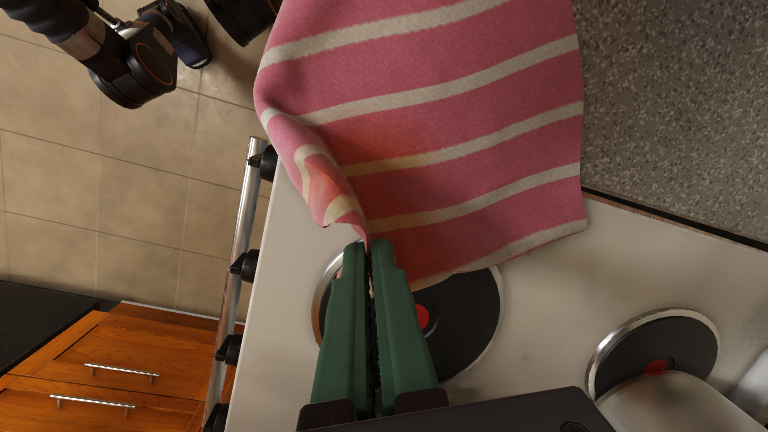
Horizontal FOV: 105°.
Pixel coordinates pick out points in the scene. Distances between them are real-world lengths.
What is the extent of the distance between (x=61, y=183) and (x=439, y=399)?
1574 millimetres

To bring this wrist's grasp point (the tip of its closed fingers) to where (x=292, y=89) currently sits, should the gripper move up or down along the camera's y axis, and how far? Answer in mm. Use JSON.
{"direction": "up", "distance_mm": 115}

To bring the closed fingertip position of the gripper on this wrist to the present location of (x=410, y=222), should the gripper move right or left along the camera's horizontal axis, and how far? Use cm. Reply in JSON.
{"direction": "right", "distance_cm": 2.7}

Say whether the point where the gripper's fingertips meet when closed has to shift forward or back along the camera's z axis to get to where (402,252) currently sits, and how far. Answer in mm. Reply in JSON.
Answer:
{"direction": "forward", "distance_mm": 29}

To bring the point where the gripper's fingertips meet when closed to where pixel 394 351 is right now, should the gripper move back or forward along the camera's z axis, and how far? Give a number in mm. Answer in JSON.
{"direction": "back", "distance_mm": 83}

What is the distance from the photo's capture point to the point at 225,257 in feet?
4.031

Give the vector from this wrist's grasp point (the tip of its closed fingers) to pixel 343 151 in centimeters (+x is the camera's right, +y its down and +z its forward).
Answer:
(-2.3, -7.0, 6.0)

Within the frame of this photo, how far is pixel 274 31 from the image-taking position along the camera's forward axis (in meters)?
0.212

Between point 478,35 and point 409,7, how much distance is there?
0.183 feet

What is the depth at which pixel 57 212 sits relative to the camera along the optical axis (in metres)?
1.118

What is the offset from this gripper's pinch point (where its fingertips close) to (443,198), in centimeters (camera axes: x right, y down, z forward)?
(5.7, -3.6, 7.6)

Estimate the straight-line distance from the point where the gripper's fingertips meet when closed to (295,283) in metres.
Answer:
0.140

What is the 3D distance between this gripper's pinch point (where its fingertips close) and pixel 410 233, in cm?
5.2

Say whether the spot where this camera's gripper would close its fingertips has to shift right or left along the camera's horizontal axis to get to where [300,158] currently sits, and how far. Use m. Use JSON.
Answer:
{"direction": "left", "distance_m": 0.041}

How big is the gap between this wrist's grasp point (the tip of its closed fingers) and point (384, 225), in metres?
0.041

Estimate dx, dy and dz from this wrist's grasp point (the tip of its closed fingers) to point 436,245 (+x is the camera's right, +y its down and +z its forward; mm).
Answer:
(46, 0, 47)

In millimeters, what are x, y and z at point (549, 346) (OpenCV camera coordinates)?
(182, 143, 328)

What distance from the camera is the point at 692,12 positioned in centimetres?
23.4

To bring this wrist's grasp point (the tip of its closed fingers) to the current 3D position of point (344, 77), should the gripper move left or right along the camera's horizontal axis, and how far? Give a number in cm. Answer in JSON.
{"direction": "left", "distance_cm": 2.2}

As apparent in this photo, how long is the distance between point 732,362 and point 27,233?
1.938 meters
